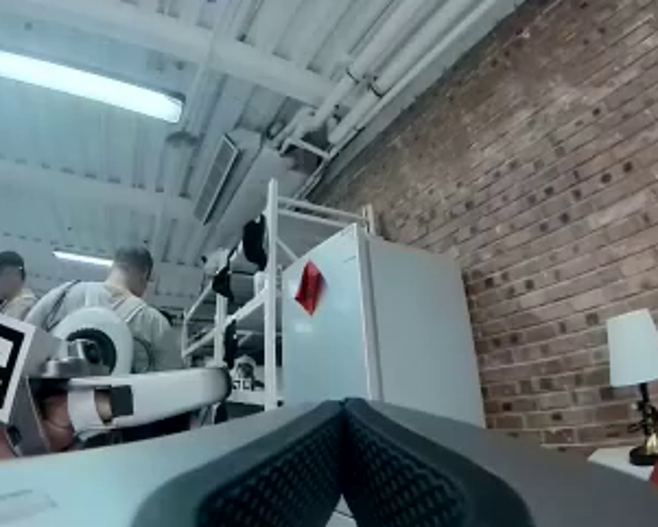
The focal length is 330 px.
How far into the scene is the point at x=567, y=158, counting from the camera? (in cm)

95.3 centimeters

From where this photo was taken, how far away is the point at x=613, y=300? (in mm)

795 millimeters

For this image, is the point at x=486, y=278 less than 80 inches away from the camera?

yes

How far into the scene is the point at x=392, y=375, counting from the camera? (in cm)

89.2 centimeters

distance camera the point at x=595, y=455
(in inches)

28.0 inches

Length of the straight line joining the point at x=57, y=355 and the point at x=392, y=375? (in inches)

31.9 inches

